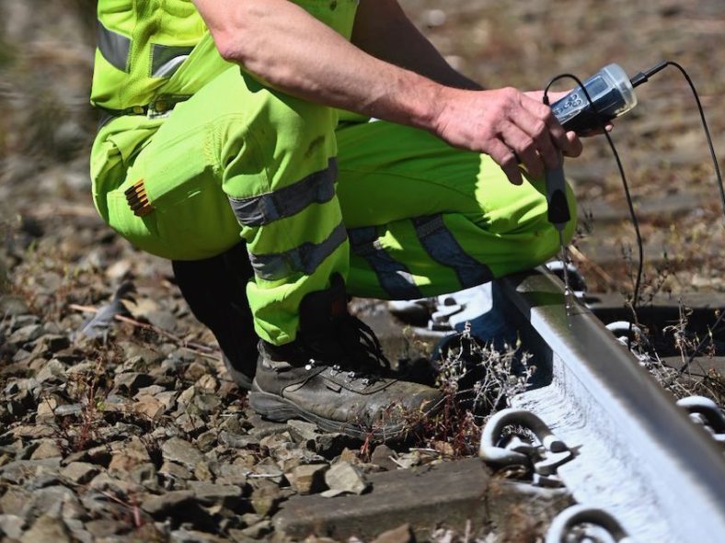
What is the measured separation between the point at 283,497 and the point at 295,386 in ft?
3.50

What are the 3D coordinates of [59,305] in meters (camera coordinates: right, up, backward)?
(-1.11, -0.12, -8.66)

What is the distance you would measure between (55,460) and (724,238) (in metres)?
4.40

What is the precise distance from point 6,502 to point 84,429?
79 cm

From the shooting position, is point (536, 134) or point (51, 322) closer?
point (536, 134)

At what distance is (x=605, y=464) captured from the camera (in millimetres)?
4825

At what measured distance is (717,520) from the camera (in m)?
3.83

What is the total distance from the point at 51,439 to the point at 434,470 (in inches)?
44.6

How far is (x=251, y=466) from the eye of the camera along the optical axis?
5.66m

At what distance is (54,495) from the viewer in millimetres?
4984

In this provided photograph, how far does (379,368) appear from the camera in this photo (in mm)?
6469

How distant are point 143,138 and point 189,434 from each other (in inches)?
33.6

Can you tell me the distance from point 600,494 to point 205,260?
2.40 meters

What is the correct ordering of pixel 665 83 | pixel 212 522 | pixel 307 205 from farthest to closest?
pixel 665 83
pixel 307 205
pixel 212 522

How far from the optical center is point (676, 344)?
250 inches

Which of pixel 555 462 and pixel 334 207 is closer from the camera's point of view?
pixel 555 462

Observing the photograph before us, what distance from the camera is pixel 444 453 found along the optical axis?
18.3 feet

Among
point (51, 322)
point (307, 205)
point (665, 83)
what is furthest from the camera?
point (665, 83)

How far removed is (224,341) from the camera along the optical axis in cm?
693

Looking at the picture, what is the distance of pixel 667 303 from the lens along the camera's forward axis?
7.53 metres

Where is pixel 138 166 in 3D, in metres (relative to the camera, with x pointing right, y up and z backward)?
(-0.59, 0.28, -6.21)

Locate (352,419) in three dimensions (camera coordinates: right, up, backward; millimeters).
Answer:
(-24, -372, -5945)
